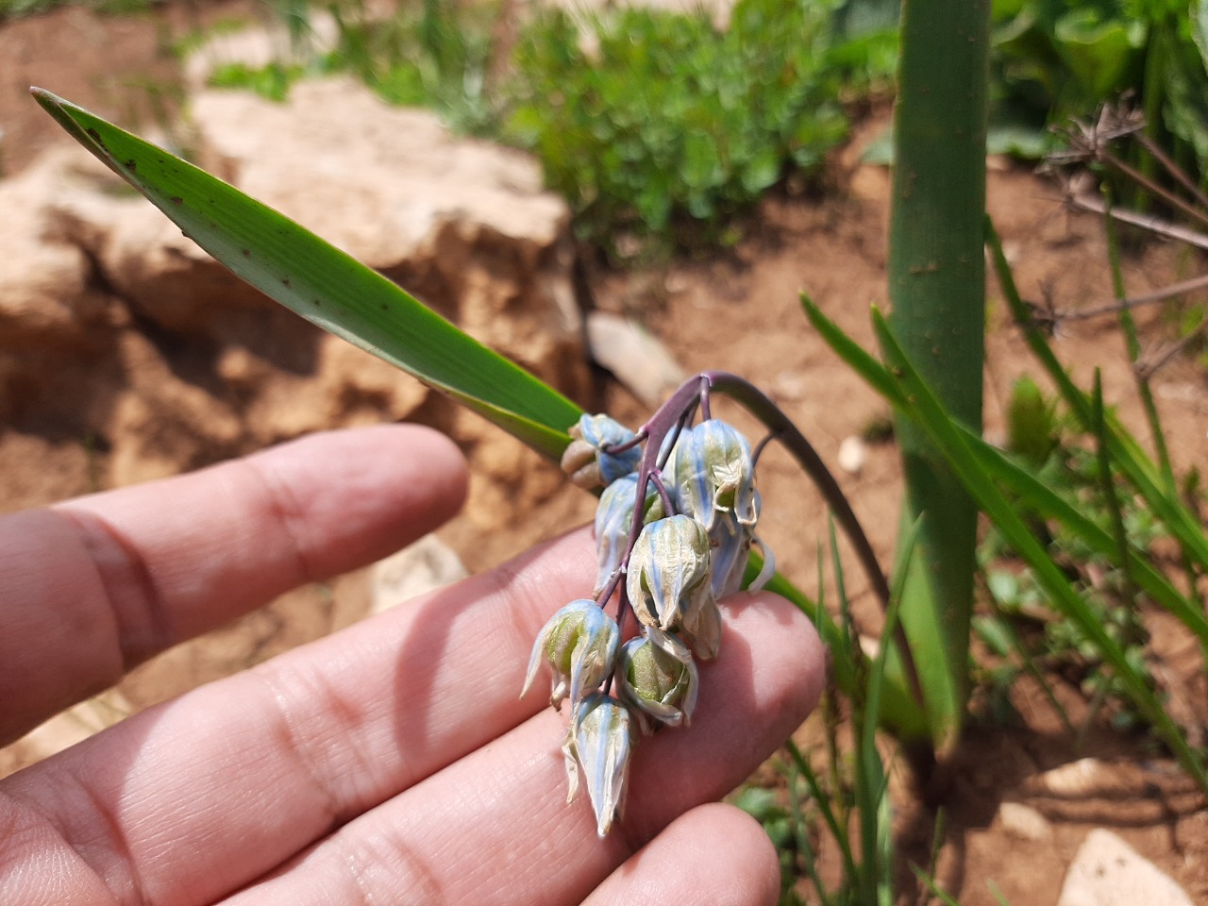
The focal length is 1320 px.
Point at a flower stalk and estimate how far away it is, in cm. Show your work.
Position in the image: (663, 570)
Edge pixels: (569, 798), (740, 378)
Size in pixels = √((740 - 569)² + (798 - 378)²) = 453 px
Physical size ≈ 5.6 cm
Depth = focal length × physical size / size in pixels = 1320 × 5.6 / 453 = 16.3 cm
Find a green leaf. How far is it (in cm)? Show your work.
Position in the image: (327, 281)
Edge pixels: (37, 98), (563, 436)
Size in pixels = √((563 - 37)² + (436 - 98)²) = 625 px
Physical size ≈ 7.7 cm
Depth = focal length × physical size / size in pixels = 1320 × 7.7 / 625 = 16.3 cm
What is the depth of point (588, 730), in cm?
16.3
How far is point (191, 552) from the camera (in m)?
0.210
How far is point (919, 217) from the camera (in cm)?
17.3
